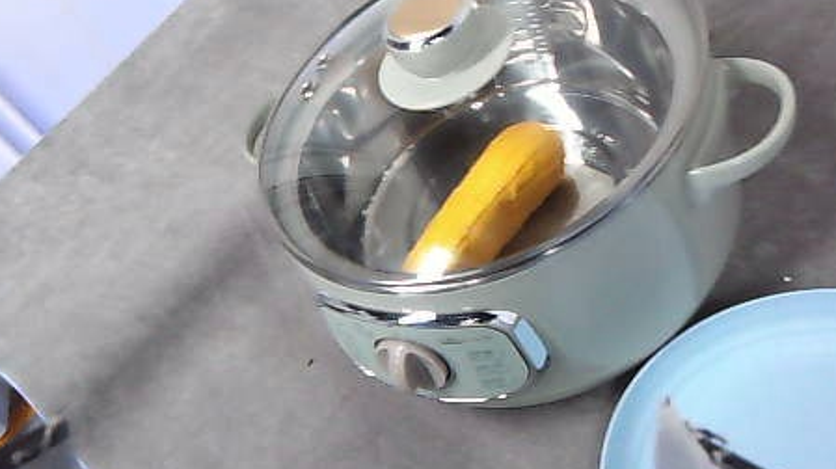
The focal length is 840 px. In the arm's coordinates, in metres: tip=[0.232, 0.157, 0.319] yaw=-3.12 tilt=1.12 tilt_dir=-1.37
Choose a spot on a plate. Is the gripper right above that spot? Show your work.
Plate: pixel (823, 384)
Where the gripper would land: below the picture
Offset right in the picture: about 0.129 m
Offset up in the picture: about 0.164 m
Picture right, in the arm's axes = (cos(yaw), sin(yaw)) = (cos(-3.12), sin(-3.12)) = (-1.000, -0.022)
Picture up, in the arm's axes = (-sin(yaw), cos(yaw)) = (0.022, -1.000)
Move = offset right * picture right + offset up * picture up = 0.129 * (-1.000, -0.022) + 0.164 * (0.022, -1.000) = (-0.125, -0.167) m
New position = tip + move = (0.232, 0.157) + (-0.125, -0.167) = (0.107, -0.010) m
Length of the move = sqrt((-0.125)^2 + (-0.167)^2) = 0.209 m
Lined up (within 0.02 m)? 0.209 >= 0.02, so no
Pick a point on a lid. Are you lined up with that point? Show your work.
Lid: pixel (492, 105)
Where the gripper would land: below the picture
Offset right in the picture: about -0.001 m
Offset up in the picture: about 0.358 m
Picture right, in the arm's axes = (cos(yaw), sin(yaw)) = (cos(-3.12), sin(-3.12)) = (-1.000, -0.022)
Picture up, in the arm's axes = (-sin(yaw), cos(yaw)) = (0.022, -1.000)
Move = offset right * picture right + offset up * picture up = -0.001 * (-1.000, -0.022) + 0.358 * (0.022, -1.000) = (0.009, -0.358) m
New position = tip + move = (0.232, 0.157) + (0.009, -0.358) = (0.241, -0.201) m
Length of the move = sqrt(0.009^2 + (-0.358)^2) = 0.358 m
Lined up (within 0.02 m)? 0.358 >= 0.02, so no
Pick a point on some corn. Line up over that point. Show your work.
Corn: pixel (516, 170)
Where the gripper would land: below the picture
Offset right in the picture: about 0.008 m
Offset up in the picture: about 0.282 m
Picture right, in the arm's axes = (cos(yaw), sin(yaw)) = (cos(-3.12), sin(-3.12)) = (-1.000, -0.022)
Picture up, in the arm's axes = (-sin(yaw), cos(yaw)) = (0.022, -1.000)
Move = offset right * picture right + offset up * picture up = 0.008 * (-1.000, -0.022) + 0.282 * (0.022, -1.000) = (-0.002, -0.282) m
New position = tip + move = (0.232, 0.157) + (-0.002, -0.282) = (0.230, -0.125) m
Length of the move = sqrt((-0.002)^2 + (-0.282)^2) = 0.282 m
Lined up before moving (within 0.02 m)? 0.282 >= 0.02, so no
